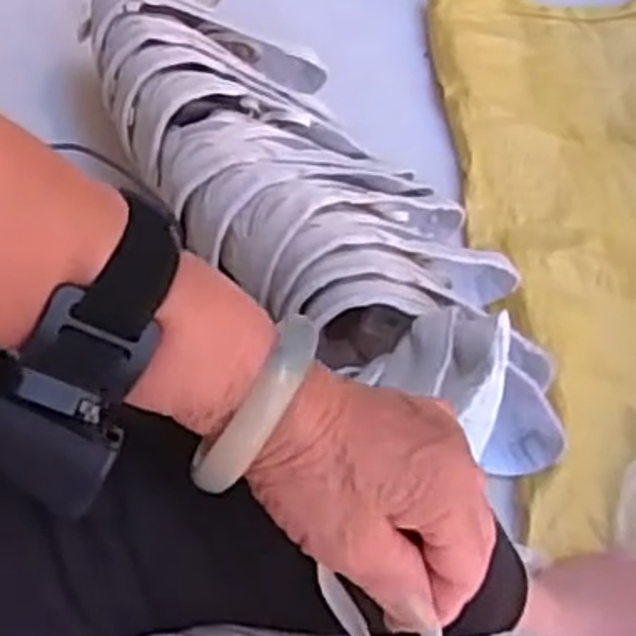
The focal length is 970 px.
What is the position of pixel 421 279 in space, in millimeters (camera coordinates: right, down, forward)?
(79, -31, 760)

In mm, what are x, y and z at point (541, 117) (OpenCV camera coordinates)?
(228, -206, 1003)

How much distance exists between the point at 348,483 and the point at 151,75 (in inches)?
23.45

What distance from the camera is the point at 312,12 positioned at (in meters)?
1.037

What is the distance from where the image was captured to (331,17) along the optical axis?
103.7cm

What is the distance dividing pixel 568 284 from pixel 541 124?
0.191m

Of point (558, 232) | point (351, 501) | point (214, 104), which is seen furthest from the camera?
point (558, 232)

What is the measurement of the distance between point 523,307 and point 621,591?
0.780 ft

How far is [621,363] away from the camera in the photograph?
0.874 m

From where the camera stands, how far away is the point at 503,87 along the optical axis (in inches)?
39.72

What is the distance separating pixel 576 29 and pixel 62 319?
2.987 feet

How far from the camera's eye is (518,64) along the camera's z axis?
1034 mm

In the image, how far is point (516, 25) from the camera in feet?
3.441

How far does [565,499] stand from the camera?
81.9 cm

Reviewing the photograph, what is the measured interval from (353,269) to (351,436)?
1.435 feet

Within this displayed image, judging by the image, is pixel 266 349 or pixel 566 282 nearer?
pixel 266 349

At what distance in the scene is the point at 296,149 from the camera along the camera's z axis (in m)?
0.821

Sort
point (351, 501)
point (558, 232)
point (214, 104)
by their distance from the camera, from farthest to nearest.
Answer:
point (558, 232), point (214, 104), point (351, 501)

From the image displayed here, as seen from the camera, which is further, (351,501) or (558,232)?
(558,232)

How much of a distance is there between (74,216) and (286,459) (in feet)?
0.332

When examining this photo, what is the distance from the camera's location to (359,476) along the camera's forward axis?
31.5cm

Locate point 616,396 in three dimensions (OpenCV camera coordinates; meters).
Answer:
(0.254, 0.065, 0.863)
